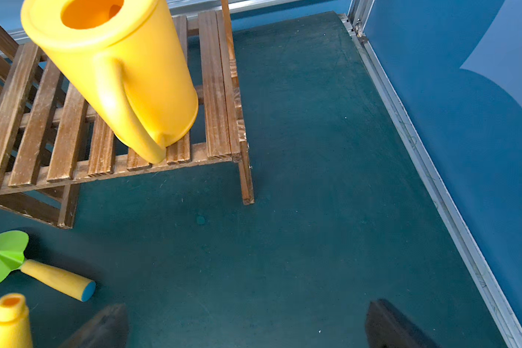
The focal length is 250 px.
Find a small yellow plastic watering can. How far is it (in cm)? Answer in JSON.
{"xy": [116, 29], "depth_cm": 15.1}
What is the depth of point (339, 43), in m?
0.50
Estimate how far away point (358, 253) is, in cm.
34.1
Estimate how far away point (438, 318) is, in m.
0.30
